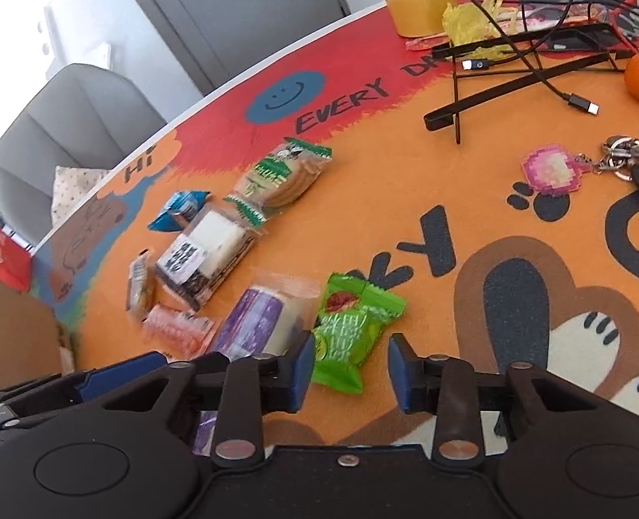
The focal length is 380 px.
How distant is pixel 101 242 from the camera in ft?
1.290

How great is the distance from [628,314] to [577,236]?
5.5 cm

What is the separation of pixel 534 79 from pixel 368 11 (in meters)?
0.305

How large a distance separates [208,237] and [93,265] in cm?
20.6

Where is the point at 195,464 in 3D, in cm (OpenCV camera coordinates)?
(-2.0, 3.3, 5.2)

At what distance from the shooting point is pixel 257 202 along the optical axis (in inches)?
10.48

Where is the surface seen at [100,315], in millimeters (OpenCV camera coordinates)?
(-211, 54, 320)

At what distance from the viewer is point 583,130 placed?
20.8cm

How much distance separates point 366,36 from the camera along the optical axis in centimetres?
39.5

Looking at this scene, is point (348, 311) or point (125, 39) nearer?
point (348, 311)

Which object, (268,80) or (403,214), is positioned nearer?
(403,214)

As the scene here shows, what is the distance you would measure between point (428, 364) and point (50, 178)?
98.6 centimetres

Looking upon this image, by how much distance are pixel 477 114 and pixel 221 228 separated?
8.20 inches

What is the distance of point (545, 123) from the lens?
0.226 meters

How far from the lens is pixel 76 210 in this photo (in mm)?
489

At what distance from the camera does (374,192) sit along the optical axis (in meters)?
0.256

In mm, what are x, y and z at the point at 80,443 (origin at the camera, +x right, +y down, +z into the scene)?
(-43, 32, 52)

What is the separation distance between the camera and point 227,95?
0.450m

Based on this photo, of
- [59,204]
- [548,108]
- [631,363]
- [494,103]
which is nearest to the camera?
[631,363]

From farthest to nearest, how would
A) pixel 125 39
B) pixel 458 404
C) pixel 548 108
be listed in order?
pixel 125 39 → pixel 548 108 → pixel 458 404

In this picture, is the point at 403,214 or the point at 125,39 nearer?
the point at 403,214

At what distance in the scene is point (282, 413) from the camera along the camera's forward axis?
7.87 inches

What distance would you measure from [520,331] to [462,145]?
140 mm
